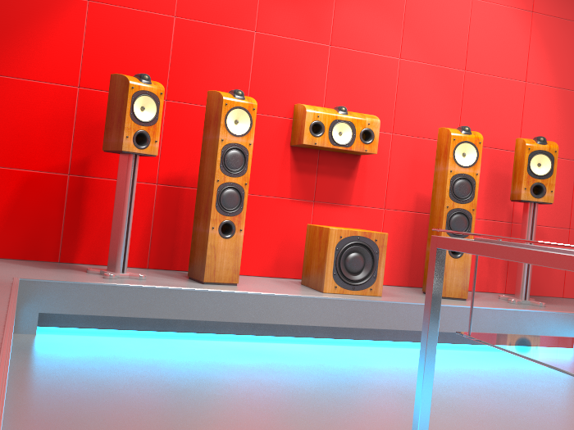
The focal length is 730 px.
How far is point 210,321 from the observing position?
3.81 meters

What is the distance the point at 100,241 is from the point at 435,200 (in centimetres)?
203

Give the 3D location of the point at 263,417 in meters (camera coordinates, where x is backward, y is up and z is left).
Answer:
(-2.43, -0.67, 0.08)

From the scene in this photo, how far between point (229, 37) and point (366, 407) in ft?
8.32

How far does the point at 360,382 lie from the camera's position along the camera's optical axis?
3082 mm

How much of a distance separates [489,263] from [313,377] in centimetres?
239

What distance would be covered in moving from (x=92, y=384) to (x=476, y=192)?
2650 mm

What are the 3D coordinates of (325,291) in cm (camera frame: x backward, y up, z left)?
(-400, -42, -21)

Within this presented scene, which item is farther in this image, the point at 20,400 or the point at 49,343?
the point at 49,343

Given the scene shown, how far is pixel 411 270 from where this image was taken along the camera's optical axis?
4.86 m

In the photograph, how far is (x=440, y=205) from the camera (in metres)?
4.40

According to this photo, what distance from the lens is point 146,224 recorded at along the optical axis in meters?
4.26

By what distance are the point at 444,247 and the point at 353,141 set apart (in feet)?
9.89

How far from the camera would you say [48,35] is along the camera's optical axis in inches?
159

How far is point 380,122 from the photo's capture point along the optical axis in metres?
4.74

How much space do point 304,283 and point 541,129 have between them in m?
2.18

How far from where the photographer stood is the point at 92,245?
13.7ft

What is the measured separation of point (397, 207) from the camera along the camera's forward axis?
15.8 ft

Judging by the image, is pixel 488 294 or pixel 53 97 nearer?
pixel 53 97

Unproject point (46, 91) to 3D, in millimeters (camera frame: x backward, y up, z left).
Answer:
(-4046, 693, 1347)

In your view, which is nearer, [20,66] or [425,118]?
[20,66]

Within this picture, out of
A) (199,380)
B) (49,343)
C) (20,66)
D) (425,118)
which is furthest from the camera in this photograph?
(425,118)

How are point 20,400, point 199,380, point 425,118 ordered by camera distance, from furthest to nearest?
point 425,118 > point 199,380 > point 20,400
